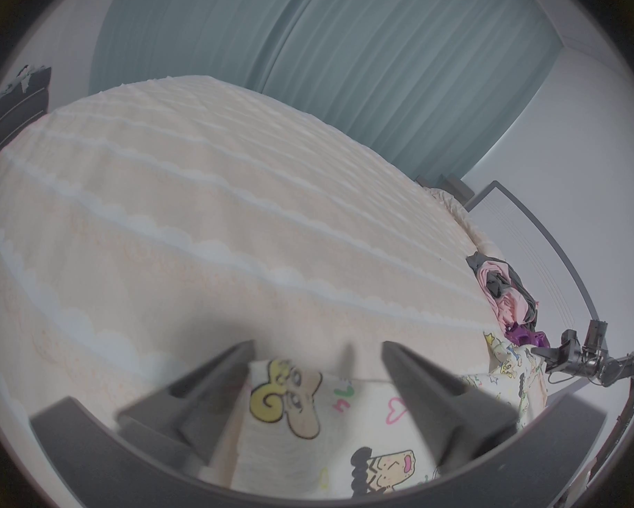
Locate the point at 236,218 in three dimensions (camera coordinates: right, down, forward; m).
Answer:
(-0.066, -0.029, 0.140)

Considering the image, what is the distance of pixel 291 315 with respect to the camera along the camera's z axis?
4.43 inches

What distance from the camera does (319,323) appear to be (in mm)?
119

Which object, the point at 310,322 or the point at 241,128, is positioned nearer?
the point at 310,322

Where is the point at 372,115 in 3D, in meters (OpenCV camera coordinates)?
(0.356, -0.889, 0.956)

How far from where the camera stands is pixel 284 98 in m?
0.87

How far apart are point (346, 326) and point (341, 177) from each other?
28.1 centimetres

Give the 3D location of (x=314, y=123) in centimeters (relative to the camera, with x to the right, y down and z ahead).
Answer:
(-1.1, -50.7, 60.6)

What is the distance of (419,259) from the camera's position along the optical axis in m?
0.28

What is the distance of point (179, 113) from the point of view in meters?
0.21

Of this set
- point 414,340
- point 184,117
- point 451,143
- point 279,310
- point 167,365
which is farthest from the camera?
point 451,143

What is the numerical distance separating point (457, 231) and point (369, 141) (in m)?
0.82

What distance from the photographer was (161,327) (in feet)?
0.23

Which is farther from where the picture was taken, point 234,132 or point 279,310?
point 234,132

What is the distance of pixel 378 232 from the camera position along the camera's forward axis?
0.835ft

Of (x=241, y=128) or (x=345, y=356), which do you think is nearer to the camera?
(x=345, y=356)

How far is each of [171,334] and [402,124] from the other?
145.0 centimetres

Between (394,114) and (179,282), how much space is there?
4.573ft

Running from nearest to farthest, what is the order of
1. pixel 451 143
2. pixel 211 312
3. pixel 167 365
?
pixel 167 365 < pixel 211 312 < pixel 451 143

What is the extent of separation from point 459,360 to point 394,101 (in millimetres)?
1350

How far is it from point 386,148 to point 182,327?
4.677ft

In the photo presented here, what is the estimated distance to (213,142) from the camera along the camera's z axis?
0.645 ft

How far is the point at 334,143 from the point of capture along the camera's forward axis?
0.51 meters
